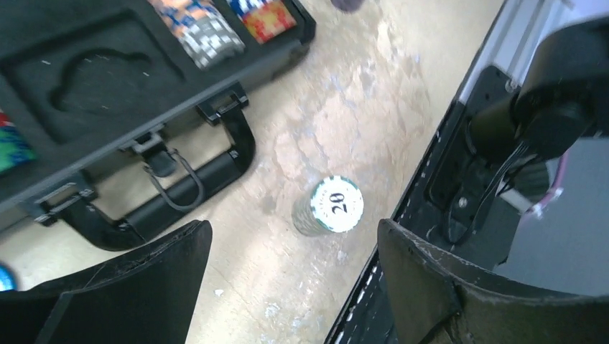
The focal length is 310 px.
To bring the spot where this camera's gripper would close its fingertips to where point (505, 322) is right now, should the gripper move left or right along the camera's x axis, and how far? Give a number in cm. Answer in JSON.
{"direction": "right", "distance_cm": 4.3}

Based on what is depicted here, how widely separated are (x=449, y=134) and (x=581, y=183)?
0.608ft

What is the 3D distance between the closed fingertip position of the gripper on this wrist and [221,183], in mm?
118

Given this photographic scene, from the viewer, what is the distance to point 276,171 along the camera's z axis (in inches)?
10.99

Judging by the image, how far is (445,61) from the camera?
1.197ft

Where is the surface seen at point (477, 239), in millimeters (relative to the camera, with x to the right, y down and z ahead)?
(171, 65, 311)

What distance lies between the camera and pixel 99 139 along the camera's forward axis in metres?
0.198

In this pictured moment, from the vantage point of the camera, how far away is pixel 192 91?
0.220m

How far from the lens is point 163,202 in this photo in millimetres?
227

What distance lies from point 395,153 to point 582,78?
153 millimetres

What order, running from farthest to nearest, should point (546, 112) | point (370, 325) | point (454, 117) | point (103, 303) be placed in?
point (454, 117) > point (370, 325) > point (546, 112) > point (103, 303)

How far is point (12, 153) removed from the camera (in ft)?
0.573

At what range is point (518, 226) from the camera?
33.2 cm

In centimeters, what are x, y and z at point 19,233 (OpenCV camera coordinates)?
(-20.5, 4.2, 21.6)

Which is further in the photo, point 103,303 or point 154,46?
point 154,46

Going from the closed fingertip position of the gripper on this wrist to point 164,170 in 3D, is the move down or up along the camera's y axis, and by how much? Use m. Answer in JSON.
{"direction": "up", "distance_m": 0.028}

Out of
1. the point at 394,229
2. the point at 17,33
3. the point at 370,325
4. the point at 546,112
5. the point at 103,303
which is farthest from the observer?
the point at 370,325

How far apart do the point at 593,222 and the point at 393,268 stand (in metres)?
0.387

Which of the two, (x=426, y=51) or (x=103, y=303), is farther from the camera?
(x=426, y=51)

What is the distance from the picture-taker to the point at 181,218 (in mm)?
241

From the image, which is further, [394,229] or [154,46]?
[154,46]

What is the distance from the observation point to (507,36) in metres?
0.400

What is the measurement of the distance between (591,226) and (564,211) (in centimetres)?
4.0

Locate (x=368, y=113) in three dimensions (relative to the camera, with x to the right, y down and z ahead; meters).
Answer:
(0.062, -0.064, 0.319)

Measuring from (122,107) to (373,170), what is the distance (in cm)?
22.2

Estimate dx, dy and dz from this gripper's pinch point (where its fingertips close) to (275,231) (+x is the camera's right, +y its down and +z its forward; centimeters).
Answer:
(-2.1, 2.4, 11.9)

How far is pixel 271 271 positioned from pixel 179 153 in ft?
0.397
